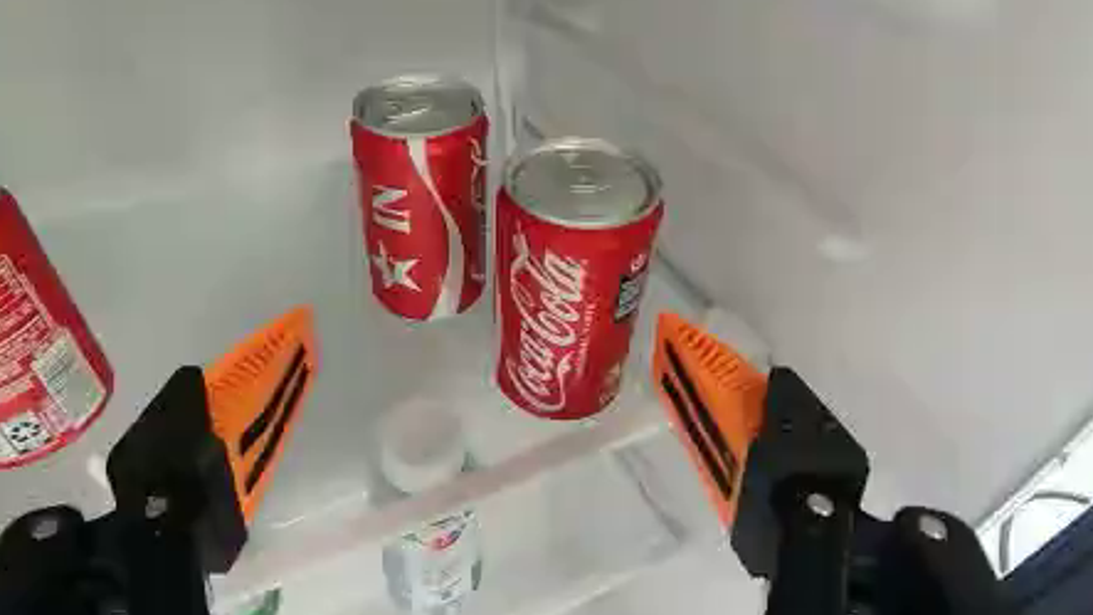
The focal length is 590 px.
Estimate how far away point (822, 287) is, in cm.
23.2
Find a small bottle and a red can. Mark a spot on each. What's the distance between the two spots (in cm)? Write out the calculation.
Small bottle: pixel (437, 559), depth ≈ 29.5 cm
Red can: pixel (420, 127), depth ≈ 23.2 cm
Difference across the image ≈ 20.7 cm
Depth difference = 29.5 − 23.2 = 6.3 cm
Straight-line distance = √(difference across the image² + depth difference²) = √(20.7² + 6.3²) = 21.6 cm
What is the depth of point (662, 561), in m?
0.366
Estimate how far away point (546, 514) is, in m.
0.388
